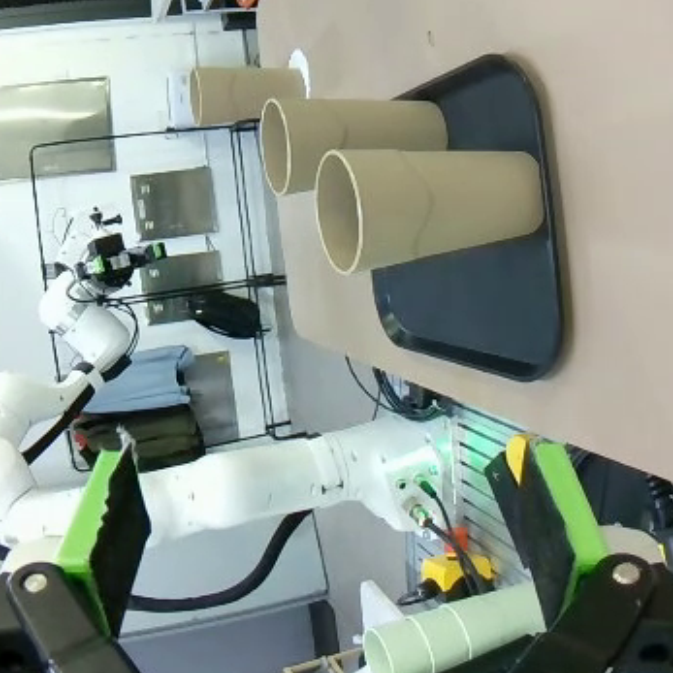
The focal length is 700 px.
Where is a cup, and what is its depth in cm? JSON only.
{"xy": [392, 208], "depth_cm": 45.1}
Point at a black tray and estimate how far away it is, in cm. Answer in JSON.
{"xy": [478, 307], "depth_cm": 62.5}
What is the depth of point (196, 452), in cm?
411.9
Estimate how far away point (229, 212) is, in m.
4.432
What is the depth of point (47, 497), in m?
0.926
